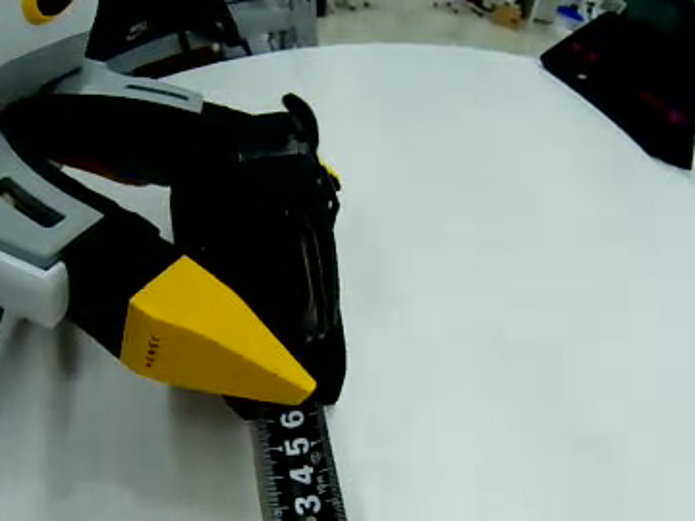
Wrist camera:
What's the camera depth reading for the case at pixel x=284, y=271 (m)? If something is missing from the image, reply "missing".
The camera is 0.116 m from the case at pixel x=284, y=271.
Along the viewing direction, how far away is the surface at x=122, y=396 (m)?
I'd estimate 0.150 m.
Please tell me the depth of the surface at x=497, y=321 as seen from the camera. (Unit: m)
Around 0.176 m.
